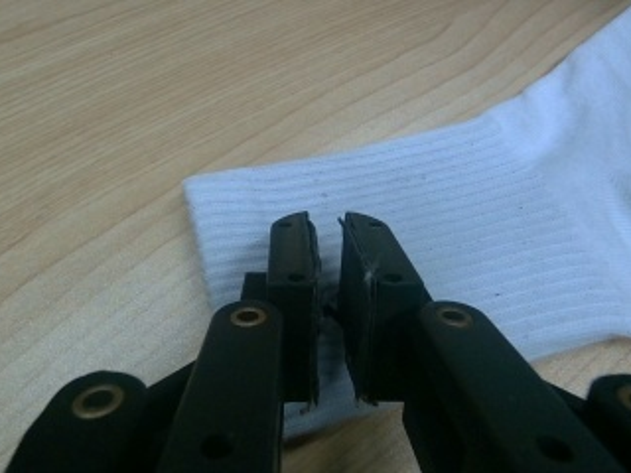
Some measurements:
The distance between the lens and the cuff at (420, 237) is 124 mm.
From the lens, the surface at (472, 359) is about 62 mm away.
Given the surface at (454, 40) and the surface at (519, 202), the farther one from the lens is the surface at (454, 40).
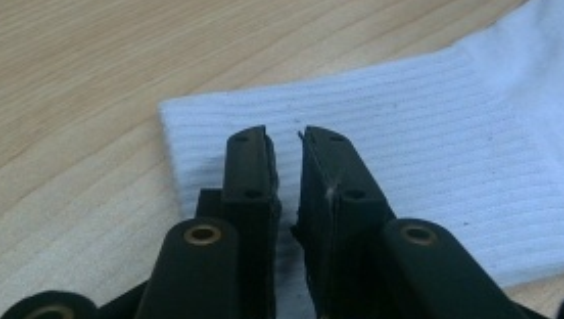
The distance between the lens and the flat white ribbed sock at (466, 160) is 133 mm.
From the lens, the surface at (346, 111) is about 138 mm away.
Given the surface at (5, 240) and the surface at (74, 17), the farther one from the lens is the surface at (74, 17).
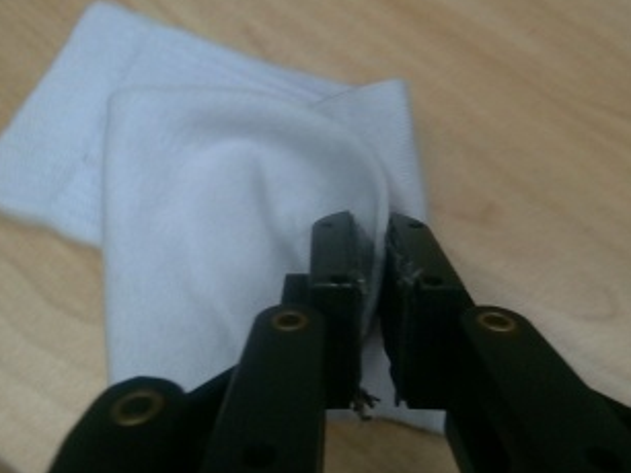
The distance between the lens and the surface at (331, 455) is 106 mm.
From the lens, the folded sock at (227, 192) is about 103 mm away.
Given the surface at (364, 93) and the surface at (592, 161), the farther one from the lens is the surface at (592, 161).
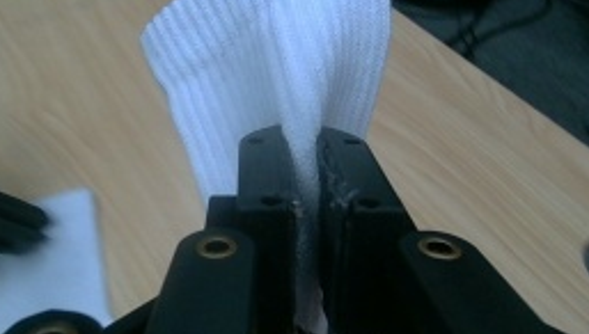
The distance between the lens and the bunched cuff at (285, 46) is 102 mm.
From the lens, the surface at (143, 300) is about 300 mm away.
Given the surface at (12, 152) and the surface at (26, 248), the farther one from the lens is the surface at (12, 152).
